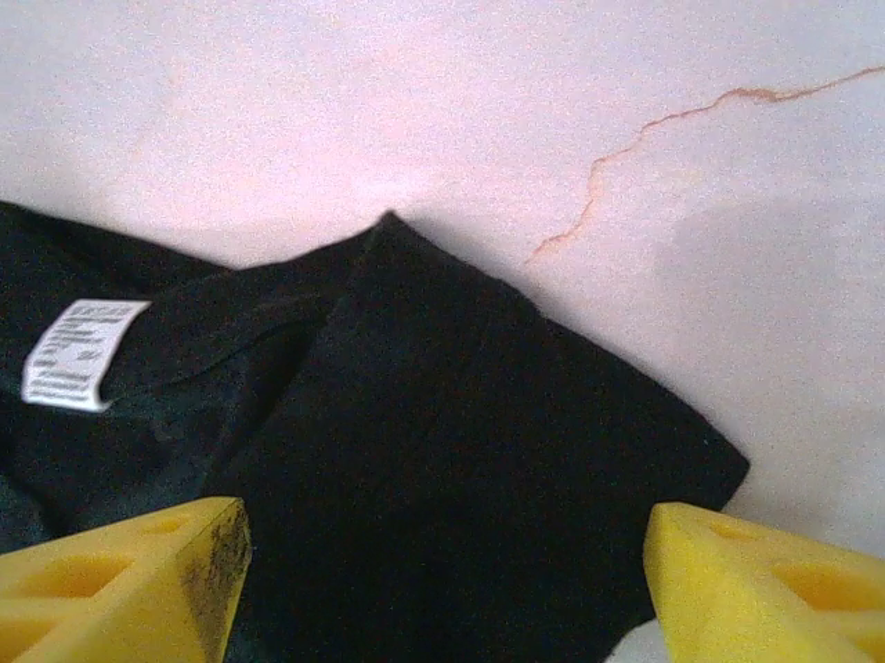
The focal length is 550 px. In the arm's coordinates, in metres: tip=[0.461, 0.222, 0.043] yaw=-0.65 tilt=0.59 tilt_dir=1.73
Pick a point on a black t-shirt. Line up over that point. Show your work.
Black t-shirt: pixel (450, 468)
Spot straight below the gripper: (455, 518)
Error right in the image ≈ -0.002 m
Error up in the image ≈ 0.009 m
Image right, in the arm's axes = (cos(yaw), sin(yaw)) = (cos(-0.65), sin(-0.65)) = (0.796, -0.605)
Image up, in the arm's axes = (-sin(yaw), cos(yaw)) = (0.605, 0.796)
Move = error right × image right + error up × image up = -0.002 × (0.796, -0.605) + 0.009 × (0.605, 0.796) = (0.004, 0.008) m
Goal = tip + move = (0.461, 0.222) + (0.004, 0.008) = (0.465, 0.230) m
Distance to move = √(0.004² + 0.008²) = 0.009 m
Lined up already (within 0.02 m)? 0.009 < 0.02, so yes
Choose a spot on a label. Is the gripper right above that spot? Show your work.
Label: pixel (65, 366)
Spot straight below the gripper: (455, 518)
Error right in the image ≈ -0.094 m
Error up in the image ≈ 0.023 m
Image right, in the arm's axes = (cos(yaw), sin(yaw)) = (cos(-0.65), sin(-0.65)) = (0.796, -0.605)
Image up, in the arm's axes = (-sin(yaw), cos(yaw)) = (0.605, 0.796)
Move = error right × image right + error up × image up = -0.094 × (0.796, -0.605) + 0.023 × (0.605, 0.796) = (-0.061, 0.075) m
Goal = tip + move = (0.461, 0.222) + (-0.061, 0.075) = (0.400, 0.297) m
Distance to move = √((-0.061)² + 0.075²) = 0.097 m
Lined up (within 0.02 m)? 0.097 ≥ 0.02, so no
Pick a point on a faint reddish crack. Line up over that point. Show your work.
Faint reddish crack: pixel (761, 95)
Spot straight below the gripper: (455, 518)
Error right in the image ≈ 0.046 m
Error up in the image ≈ 0.072 m
Image right, in the arm's axes = (cos(yaw), sin(yaw)) = (cos(-0.65), sin(-0.65)) = (0.796, -0.605)
Image up, in the arm's axes = (-sin(yaw), cos(yaw)) = (0.605, 0.796)
Move = error right × image right + error up × image up = 0.046 × (0.796, -0.605) + 0.072 × (0.605, 0.796) = (0.080, 0.029) m
Goal = tip + move = (0.461, 0.222) + (0.080, 0.029) = (0.541, 0.251) m
Distance to move = √(0.080² + 0.029²) = 0.085 m
Lined up already (within 0.02 m)? 0.085 ≥ 0.02, so no
